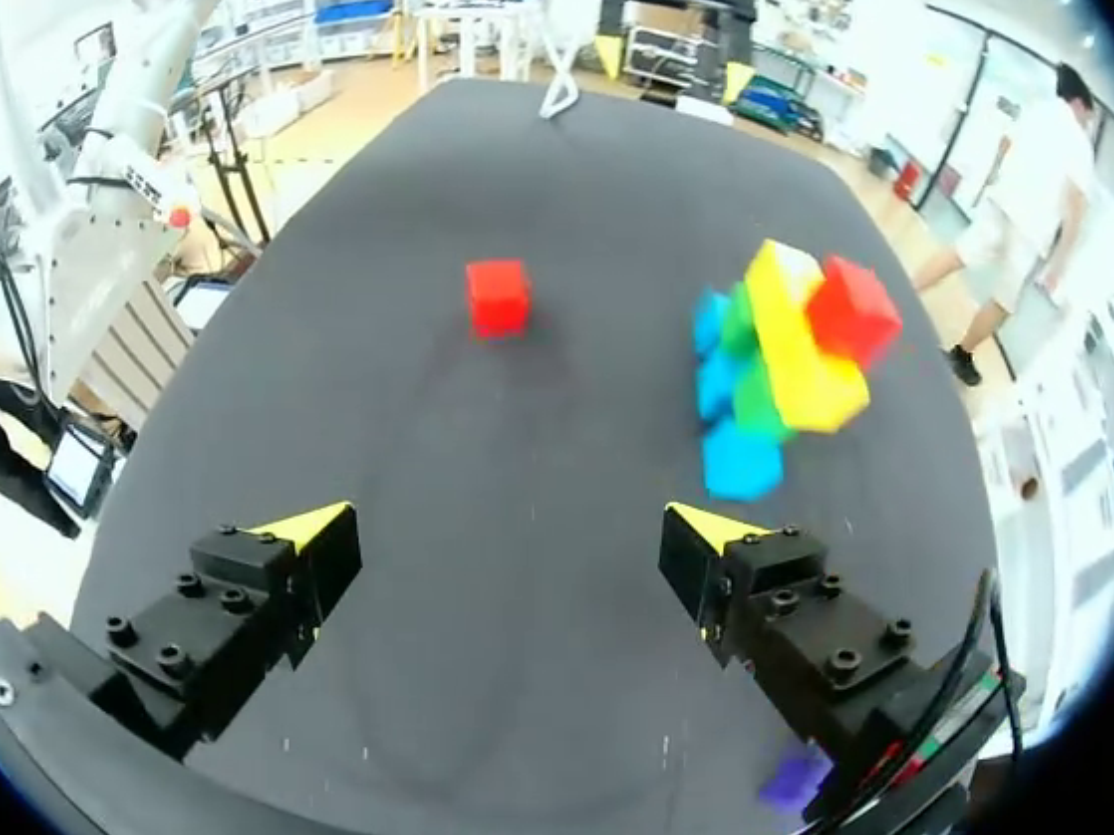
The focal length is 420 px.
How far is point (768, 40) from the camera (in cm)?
264.2
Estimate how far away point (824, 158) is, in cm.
273.6
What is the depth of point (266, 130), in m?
2.269
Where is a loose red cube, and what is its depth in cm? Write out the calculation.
Location: (499, 293)
Edges: (496, 259), (500, 337)
Size in pixels = sqrt((500 - 496)**2 + (337 - 259)**2) = 78 px
True size ~ 4.6 cm
Depth = focal length * true size / size in pixels = 420 * 4.6 / 78 = 24.8 cm
